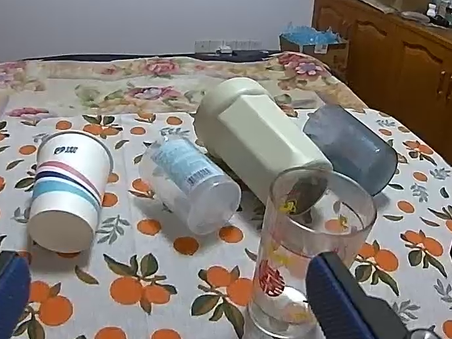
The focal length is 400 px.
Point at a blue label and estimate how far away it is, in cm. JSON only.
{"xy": [193, 181], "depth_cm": 31.7}
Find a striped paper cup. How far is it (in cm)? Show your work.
Location: (67, 192)
Edge pixels: (32, 185), (102, 199)
Size in pixels = sqrt((102 - 32)^2 + (199 - 185)^2) = 71 px
Actual size ≈ 5.6 cm
Distance = focal length * actual size / size in pixels = 400 * 5.6 / 71 = 31.5 cm
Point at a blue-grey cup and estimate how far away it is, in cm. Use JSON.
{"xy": [351, 148], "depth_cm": 37.7}
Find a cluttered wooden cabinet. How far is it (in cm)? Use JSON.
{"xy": [435, 66], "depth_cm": 141.5}
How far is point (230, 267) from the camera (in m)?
0.305
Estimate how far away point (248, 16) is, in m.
2.319
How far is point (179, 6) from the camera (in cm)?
220.6
